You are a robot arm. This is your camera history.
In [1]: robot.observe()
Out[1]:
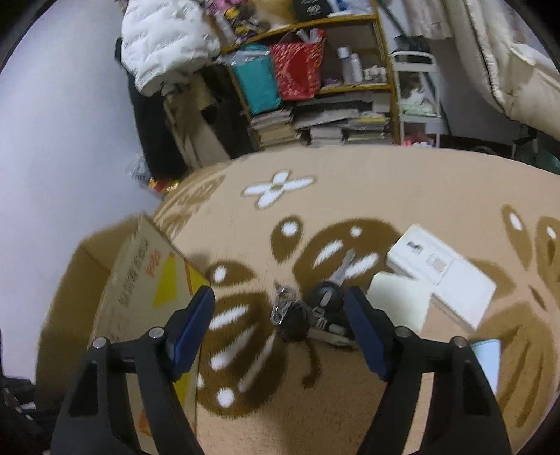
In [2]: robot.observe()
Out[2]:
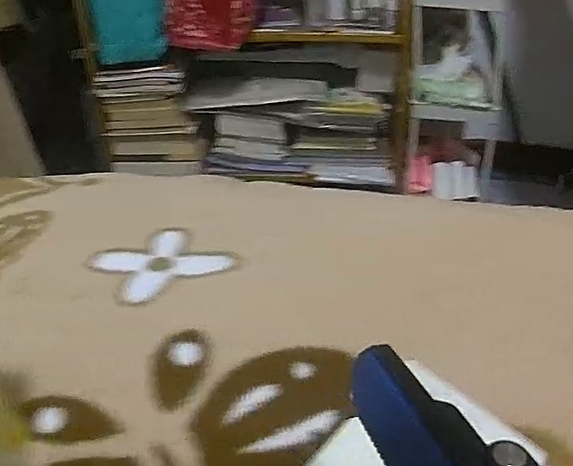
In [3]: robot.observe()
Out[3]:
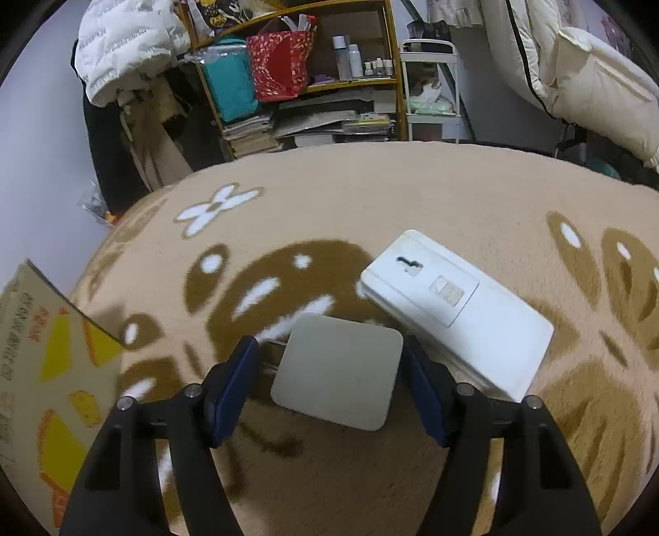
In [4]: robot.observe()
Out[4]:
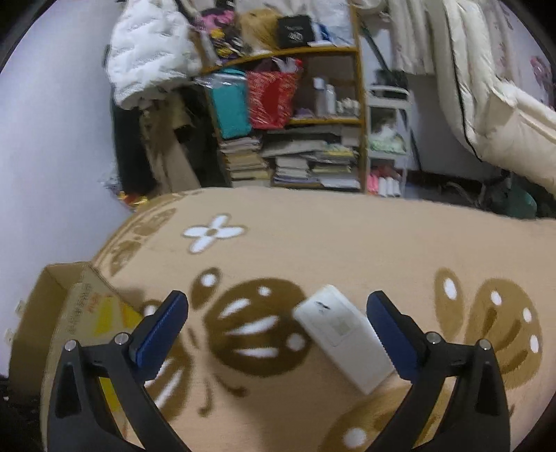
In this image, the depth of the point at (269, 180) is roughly 40.9 inches.
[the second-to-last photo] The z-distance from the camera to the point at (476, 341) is 4.0 inches.
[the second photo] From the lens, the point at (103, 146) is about 42.5 inches away.
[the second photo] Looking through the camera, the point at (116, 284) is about 13.8 inches away.
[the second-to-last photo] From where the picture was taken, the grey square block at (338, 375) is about 3.8 inches away.
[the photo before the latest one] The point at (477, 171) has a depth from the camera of 8.5 inches.
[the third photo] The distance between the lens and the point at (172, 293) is 6.7 inches.
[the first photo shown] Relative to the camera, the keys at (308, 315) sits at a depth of 6.6 inches.
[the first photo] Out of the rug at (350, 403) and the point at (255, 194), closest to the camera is the rug at (350, 403).
